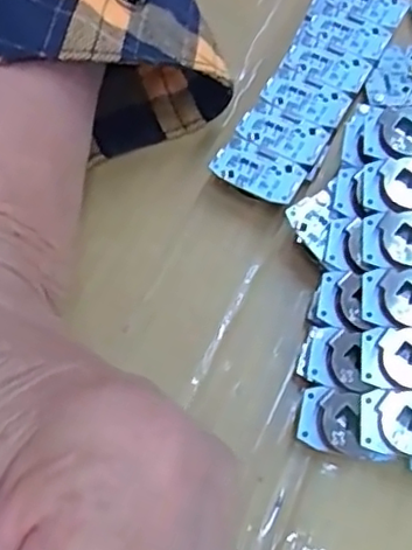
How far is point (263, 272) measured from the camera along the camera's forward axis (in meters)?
0.23

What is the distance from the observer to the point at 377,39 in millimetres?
257

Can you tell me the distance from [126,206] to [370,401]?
3.98 inches

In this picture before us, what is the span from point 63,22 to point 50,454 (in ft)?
0.42

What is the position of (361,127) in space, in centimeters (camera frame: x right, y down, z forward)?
(5.1, -4.9, 22.9)

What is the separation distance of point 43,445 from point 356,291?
4.85 inches

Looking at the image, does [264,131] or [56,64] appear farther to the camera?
[264,131]

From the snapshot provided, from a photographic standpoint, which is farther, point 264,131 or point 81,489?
point 264,131

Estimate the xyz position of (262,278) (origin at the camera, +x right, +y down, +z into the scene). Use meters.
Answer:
(0.018, 0.001, 0.229)

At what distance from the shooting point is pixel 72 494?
0.353 feet

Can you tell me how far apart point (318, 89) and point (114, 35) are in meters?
0.08

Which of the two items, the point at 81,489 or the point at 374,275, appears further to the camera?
the point at 374,275

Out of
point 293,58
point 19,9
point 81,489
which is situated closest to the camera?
point 81,489

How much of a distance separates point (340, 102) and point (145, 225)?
82mm

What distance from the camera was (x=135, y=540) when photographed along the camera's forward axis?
0.343 ft

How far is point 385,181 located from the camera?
8.50 inches

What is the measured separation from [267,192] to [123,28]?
2.67 inches

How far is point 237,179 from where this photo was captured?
0.764 ft

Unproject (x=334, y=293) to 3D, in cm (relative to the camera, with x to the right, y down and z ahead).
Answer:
(3.9, 0.6, 21.3)

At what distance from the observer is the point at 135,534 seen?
0.10 meters

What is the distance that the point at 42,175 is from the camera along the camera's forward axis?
0.18 meters

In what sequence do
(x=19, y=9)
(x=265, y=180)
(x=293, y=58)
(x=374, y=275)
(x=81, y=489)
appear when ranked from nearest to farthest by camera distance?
1. (x=81, y=489)
2. (x=19, y=9)
3. (x=374, y=275)
4. (x=265, y=180)
5. (x=293, y=58)

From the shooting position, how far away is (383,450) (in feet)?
0.64
